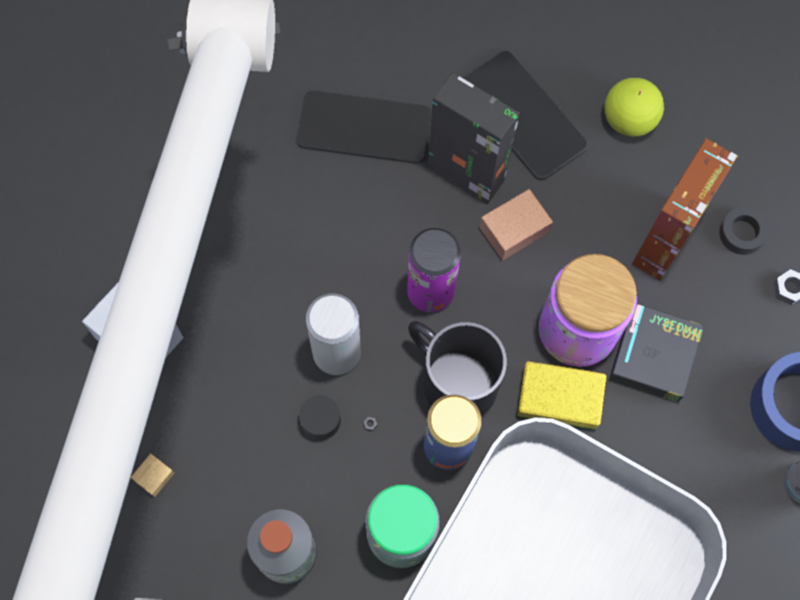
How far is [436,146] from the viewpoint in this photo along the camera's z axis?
1409 mm

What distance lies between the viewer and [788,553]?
134.4 cm

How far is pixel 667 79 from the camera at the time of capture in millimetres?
1516

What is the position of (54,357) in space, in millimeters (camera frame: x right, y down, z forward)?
(-382, 64, 1402)

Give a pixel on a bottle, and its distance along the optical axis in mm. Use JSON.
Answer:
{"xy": [282, 546], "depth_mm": 1205}

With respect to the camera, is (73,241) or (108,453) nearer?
(108,453)

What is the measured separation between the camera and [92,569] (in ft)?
2.39

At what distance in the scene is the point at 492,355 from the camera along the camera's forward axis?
1359 mm

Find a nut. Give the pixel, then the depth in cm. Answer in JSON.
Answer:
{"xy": [782, 290], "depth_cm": 141.7}

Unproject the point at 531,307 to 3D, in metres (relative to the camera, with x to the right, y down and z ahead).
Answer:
(0.148, 0.008, 1.425)

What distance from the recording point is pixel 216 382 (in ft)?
4.58

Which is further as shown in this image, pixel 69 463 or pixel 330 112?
pixel 330 112

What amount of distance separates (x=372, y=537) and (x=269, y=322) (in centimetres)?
29.1

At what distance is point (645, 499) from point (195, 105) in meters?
0.69

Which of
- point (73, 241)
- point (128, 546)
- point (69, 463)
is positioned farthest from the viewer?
point (73, 241)

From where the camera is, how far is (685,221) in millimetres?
1281

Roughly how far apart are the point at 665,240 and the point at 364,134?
0.38 metres

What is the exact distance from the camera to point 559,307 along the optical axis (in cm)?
129.0

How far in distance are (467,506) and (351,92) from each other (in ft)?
1.67
